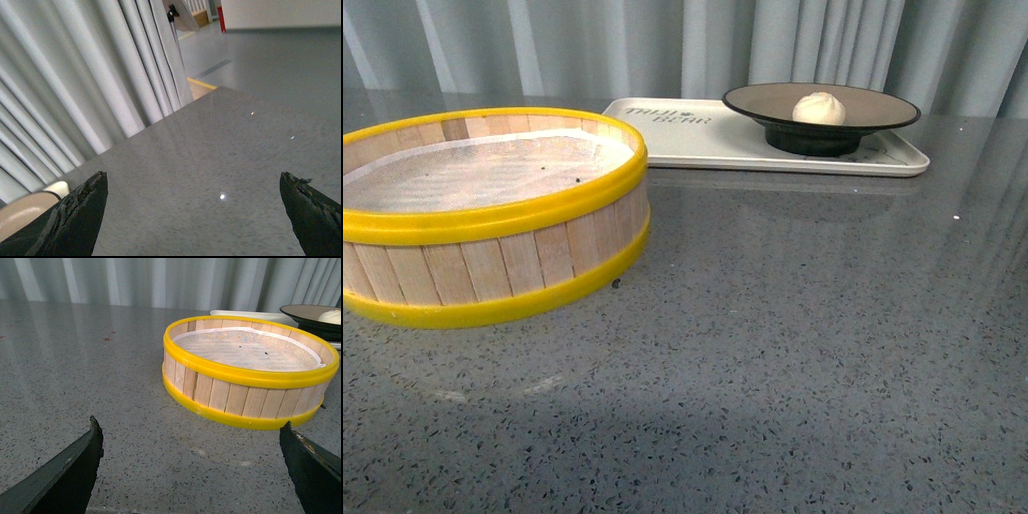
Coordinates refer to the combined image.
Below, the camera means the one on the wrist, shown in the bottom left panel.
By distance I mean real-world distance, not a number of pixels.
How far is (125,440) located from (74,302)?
2.291 feet

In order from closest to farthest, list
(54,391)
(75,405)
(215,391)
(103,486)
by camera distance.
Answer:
(103,486) < (215,391) < (75,405) < (54,391)

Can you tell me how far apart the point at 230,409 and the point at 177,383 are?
68 millimetres

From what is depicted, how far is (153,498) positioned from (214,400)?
0.365ft

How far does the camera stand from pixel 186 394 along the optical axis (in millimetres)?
245

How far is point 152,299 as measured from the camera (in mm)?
726

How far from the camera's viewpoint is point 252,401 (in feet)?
0.68

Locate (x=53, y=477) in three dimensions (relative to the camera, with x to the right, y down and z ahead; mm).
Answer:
(-37, 28, 66)

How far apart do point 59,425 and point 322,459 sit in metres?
0.22

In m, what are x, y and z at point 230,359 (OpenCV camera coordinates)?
(0.088, -0.042, 0.307)

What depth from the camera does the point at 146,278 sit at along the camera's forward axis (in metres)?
0.70

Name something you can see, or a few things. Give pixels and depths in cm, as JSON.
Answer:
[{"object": "bun", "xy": [331, 316], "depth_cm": 43.7}]

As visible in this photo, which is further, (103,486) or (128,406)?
(128,406)

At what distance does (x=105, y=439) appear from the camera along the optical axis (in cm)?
20.5

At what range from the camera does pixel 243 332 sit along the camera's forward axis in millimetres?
378

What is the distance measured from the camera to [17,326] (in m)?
0.49

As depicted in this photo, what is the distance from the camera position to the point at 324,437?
0.721 ft

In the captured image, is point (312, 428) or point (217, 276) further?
point (217, 276)
